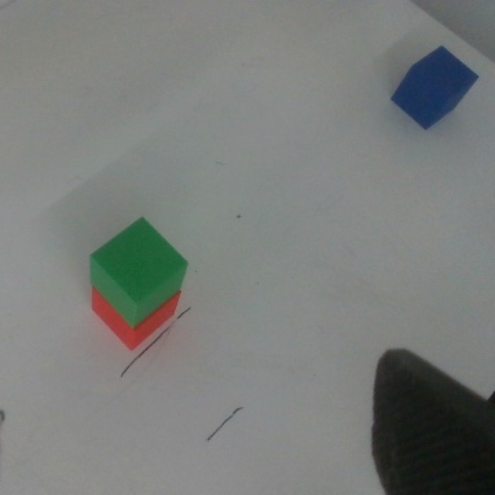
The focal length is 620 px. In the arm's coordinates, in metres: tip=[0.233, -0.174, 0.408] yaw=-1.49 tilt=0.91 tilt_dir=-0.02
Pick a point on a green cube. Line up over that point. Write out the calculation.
Green cube: pixel (136, 266)
Going straight down, the gripper lands: below the picture
Gap right in the picture ~ 0.005 m
Gap up in the picture ~ 0.168 m
Picture right, in the arm's axes = (cos(yaw), sin(yaw)) = (cos(-1.49), sin(-1.49)) = (0.081, -0.997)
Picture up, in the arm's axes = (-sin(yaw), cos(yaw)) = (0.997, 0.081)
Move = gap right * picture right + gap up * picture up = 0.005 * (0.081, -0.997) + 0.168 * (0.997, 0.081) = (0.168, 0.009) m
Goal = tip + move = (0.233, -0.174) + (0.168, 0.009) = (0.401, -0.165) m
Length of the move = sqrt(0.168**2 + 0.009**2) = 0.168 m
Lined up already (within 0.02 m)? 0.168 >= 0.02, so no
